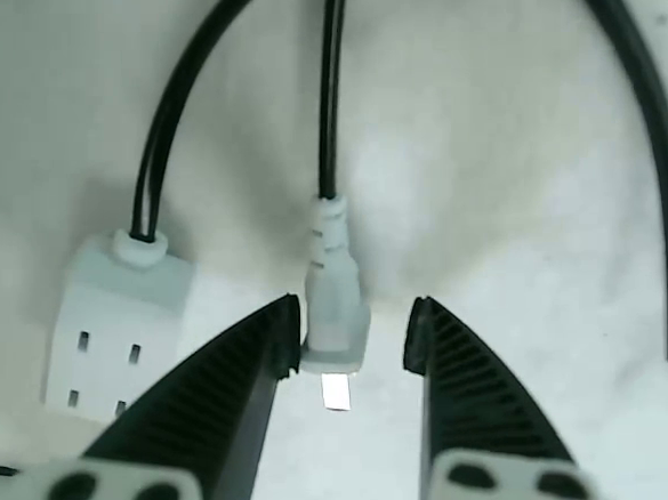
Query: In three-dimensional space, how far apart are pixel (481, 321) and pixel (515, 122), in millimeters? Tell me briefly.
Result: The actual distance between pixel (481, 321) and pixel (515, 122) is close to 52 mm.
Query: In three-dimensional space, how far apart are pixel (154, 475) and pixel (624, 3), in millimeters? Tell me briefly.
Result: The actual distance between pixel (154, 475) and pixel (624, 3) is close to 104 mm.
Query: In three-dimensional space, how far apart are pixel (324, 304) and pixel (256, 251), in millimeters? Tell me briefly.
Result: The actual distance between pixel (324, 304) and pixel (256, 251) is close to 22 mm.
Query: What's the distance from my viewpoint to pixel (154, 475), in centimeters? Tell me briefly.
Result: In camera coordinates, pixel (154, 475) has a depth of 7.4 cm.
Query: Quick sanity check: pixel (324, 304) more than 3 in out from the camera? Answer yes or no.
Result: yes
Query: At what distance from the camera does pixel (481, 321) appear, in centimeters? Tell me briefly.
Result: The camera is separated from pixel (481, 321) by 12.9 cm.
